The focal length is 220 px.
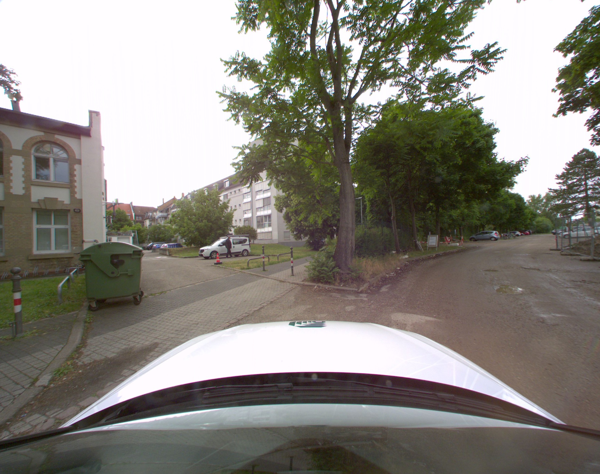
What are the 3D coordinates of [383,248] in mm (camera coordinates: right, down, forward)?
(4485, 701, 12665)

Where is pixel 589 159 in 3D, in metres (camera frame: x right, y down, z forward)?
(58.55, -15.44, 46.08)

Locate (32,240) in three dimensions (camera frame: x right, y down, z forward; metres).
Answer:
(-13.40, 0.25, 11.05)

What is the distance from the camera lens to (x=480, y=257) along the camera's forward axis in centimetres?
1162

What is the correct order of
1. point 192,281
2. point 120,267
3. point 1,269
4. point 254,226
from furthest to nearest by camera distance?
point 254,226, point 1,269, point 192,281, point 120,267

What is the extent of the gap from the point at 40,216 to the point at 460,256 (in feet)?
75.4

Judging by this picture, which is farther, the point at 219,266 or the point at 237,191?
the point at 237,191

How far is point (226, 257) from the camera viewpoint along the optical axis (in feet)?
59.4

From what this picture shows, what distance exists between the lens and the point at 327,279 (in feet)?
21.9

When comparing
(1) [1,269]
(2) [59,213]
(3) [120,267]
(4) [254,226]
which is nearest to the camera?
(3) [120,267]

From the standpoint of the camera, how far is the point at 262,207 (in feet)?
149

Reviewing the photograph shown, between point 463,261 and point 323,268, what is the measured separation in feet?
25.3

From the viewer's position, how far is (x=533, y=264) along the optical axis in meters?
8.92

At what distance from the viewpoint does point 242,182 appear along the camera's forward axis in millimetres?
8400

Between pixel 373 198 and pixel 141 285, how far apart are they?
1277cm

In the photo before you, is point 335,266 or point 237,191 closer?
point 335,266

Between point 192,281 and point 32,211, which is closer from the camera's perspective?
point 192,281

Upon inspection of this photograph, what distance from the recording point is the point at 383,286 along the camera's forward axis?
6.29 metres

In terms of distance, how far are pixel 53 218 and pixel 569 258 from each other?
2523 cm

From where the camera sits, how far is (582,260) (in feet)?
30.6

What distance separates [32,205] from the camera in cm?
1106

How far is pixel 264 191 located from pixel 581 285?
130ft

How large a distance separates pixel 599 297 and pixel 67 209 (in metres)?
20.2
